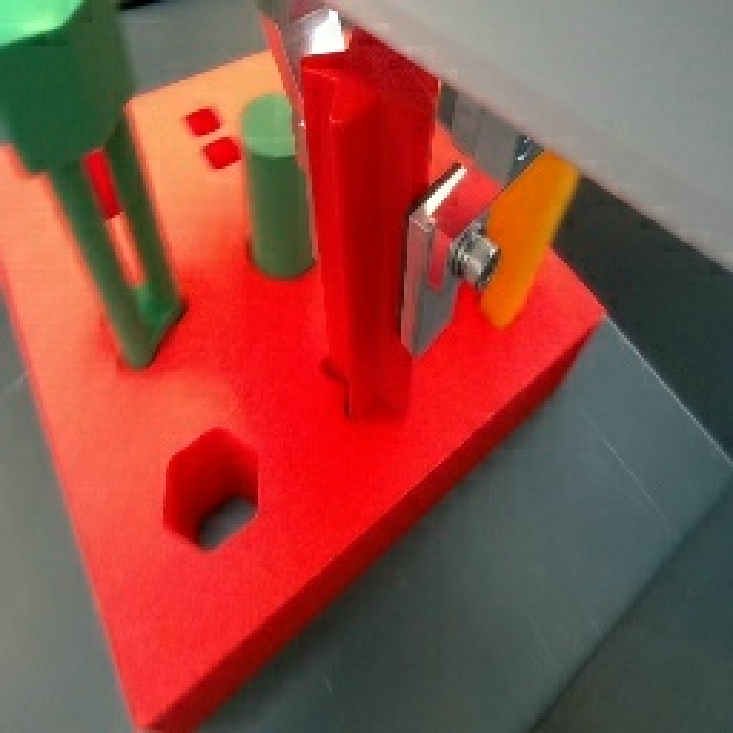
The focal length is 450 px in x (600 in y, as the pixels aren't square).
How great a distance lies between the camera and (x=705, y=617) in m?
0.184

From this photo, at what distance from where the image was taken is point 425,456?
0.573 feet

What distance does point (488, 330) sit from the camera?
0.672 feet

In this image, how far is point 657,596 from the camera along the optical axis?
0.655ft

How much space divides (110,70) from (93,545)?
0.367 feet

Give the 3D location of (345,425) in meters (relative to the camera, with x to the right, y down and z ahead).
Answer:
(-0.005, 0.018, 0.177)

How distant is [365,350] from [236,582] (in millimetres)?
73

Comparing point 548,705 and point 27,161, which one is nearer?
point 27,161

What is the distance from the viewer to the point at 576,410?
249 mm

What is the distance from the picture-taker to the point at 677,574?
0.671ft

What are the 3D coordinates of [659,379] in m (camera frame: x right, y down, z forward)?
(0.179, 0.006, 0.263)

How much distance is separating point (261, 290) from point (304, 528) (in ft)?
0.281

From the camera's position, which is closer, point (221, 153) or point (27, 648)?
point (27, 648)

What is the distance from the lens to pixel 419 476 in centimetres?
17.1

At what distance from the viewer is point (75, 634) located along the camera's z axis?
0.598 ft

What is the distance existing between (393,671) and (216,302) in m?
0.141

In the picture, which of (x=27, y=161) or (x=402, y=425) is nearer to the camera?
(x=27, y=161)
